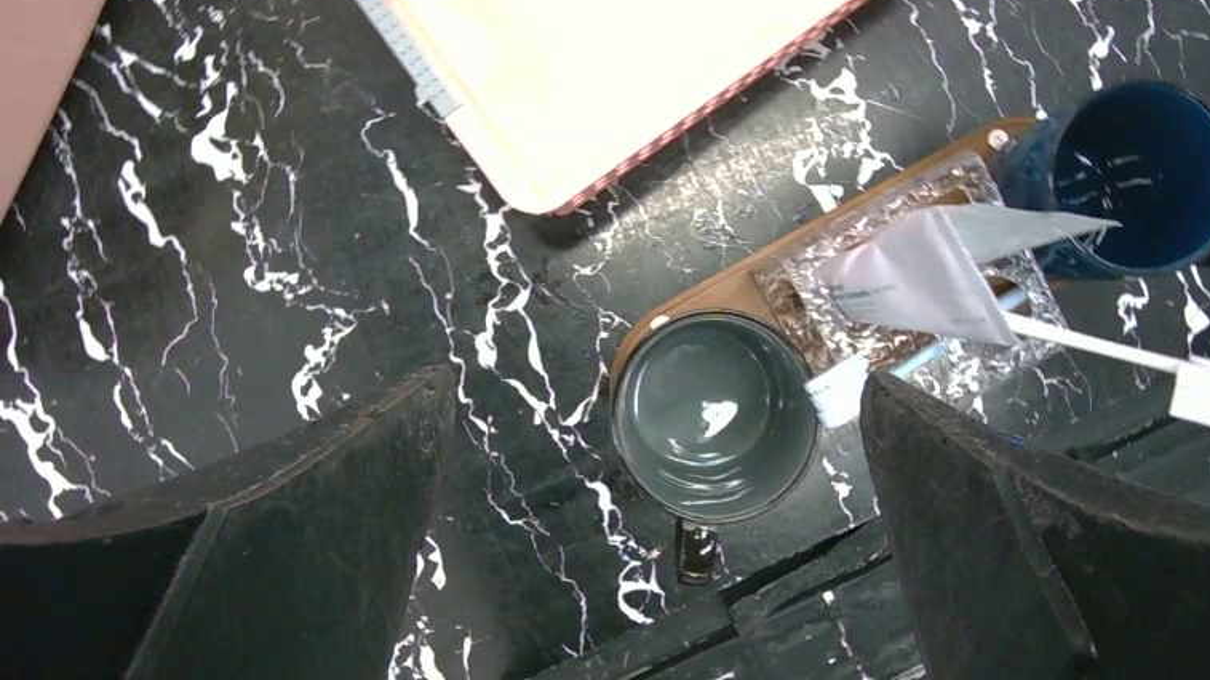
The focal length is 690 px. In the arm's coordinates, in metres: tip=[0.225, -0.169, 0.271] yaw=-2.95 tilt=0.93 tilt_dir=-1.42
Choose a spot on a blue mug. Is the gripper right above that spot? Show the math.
Blue mug: pixel (1127, 160)
Going straight down, the gripper lands at: (641, 360)
Gap right in the picture ≈ 0.253 m
Gap up in the picture ≈ 0.102 m
Picture right, in the arm's axes = (cos(yaw), sin(yaw)) = (cos(-2.95), sin(-2.95)) = (-0.982, -0.190)
Picture up, in the arm's axes = (-sin(yaw), cos(yaw)) = (0.190, -0.982)
Move = gap right × picture right + gap up × picture up = 0.253 × (-0.982, -0.190) + 0.102 × (0.190, -0.982) = (-0.229, -0.148) m
Goal = tip + move = (0.225, -0.169) + (-0.229, -0.148) = (-0.004, -0.317) m
Length of the move = √((-0.229)² + (-0.148)²) = 0.273 m
Lined up (within 0.02 m)? 0.273 ≥ 0.02, so no
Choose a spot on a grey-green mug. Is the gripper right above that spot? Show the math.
Grey-green mug: pixel (713, 408)
Going straight down, the gripper lands at: (641, 360)
Gap right in the picture ≈ 0.041 m
Gap up in the picture ≈ -0.028 m
Picture right, in the arm's axes = (cos(yaw), sin(yaw)) = (cos(-2.95), sin(-2.95)) = (-0.982, -0.190)
Picture up, in the arm's axes = (-sin(yaw), cos(yaw)) = (0.190, -0.982)
Move = gap right × picture right + gap up × picture up = 0.041 × (-0.982, -0.190) + (-0.028) × (0.190, -0.982) = (-0.046, 0.020) m
Goal = tip + move = (0.225, -0.169) + (-0.046, 0.020) = (0.179, -0.149) m
Length of the move = √((-0.046)² + 0.020²) = 0.050 m
Lined up (within 0.02 m)? 0.050 ≥ 0.02, so no
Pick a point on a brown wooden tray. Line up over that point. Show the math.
Brown wooden tray: pixel (726, 292)
Going straight down, the gripper lands at: (641, 360)
Gap right in the picture ≈ 0.048 m
Gap up in the picture ≈ 0.034 m
Picture right, in the arm's axes = (cos(yaw), sin(yaw)) = (cos(-2.95), sin(-2.95)) = (-0.982, -0.190)
Picture up, in the arm's axes = (-sin(yaw), cos(yaw)) = (0.190, -0.982)
Move = gap right × picture right + gap up × picture up = 0.048 × (-0.982, -0.190) + 0.034 × (0.190, -0.982) = (-0.041, -0.043) m
Goal = tip + move = (0.225, -0.169) + (-0.041, -0.043) = (0.184, -0.212) m
Length of the move = √((-0.041)² + (-0.043)²) = 0.059 m
Lined up to begin with (within 0.02 m)? 0.059 ≥ 0.02, so no
